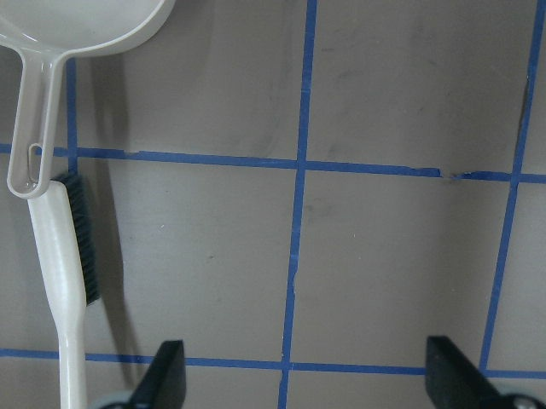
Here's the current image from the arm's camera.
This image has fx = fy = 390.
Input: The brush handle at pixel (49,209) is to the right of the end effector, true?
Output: no
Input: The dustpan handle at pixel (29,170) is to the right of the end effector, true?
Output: no
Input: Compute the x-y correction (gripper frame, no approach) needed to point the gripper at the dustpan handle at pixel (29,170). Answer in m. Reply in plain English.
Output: You'd move 0.230 metres left and 0.071 metres up.
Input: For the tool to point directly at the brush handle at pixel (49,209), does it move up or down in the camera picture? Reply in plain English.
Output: The gripper should go up.
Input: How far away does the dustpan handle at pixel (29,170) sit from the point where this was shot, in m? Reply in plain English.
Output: It's 0.348 metres away.
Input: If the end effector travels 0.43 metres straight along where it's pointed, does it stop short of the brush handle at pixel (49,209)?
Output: no
